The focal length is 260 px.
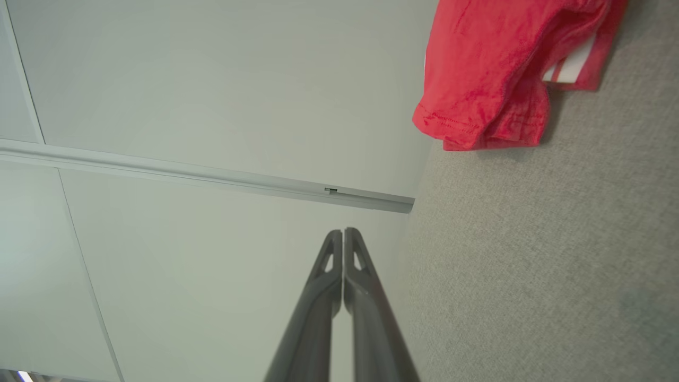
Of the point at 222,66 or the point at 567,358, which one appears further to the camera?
the point at 222,66

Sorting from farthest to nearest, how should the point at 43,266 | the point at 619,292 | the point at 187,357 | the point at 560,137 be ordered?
the point at 187,357 → the point at 43,266 → the point at 560,137 → the point at 619,292

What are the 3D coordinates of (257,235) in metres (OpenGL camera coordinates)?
(-0.253, -0.070, -0.806)

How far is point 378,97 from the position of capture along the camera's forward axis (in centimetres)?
63.6

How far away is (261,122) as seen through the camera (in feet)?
2.17

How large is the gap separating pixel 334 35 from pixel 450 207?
0.50 meters

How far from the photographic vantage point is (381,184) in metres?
0.73

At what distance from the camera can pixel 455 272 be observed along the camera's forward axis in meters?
0.25

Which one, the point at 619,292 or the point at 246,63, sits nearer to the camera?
the point at 619,292

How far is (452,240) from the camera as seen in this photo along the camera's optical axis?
0.888ft

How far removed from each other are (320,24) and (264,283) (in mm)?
758

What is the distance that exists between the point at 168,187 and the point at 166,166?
63 mm

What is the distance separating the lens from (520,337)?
0.17m

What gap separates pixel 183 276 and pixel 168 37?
2.272ft

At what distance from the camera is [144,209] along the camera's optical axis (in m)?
0.77

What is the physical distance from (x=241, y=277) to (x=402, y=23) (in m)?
0.84

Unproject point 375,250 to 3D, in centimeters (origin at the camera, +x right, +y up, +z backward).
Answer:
(11.5, -12.1, -82.5)

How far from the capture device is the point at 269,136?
2.214ft

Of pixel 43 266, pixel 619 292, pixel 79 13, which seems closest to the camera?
pixel 619 292

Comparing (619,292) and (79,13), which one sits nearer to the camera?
(619,292)

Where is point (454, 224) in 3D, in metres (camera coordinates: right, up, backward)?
(0.120, -0.013, -0.272)

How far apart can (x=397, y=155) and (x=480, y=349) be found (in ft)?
1.85

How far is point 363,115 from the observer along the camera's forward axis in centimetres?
65.3
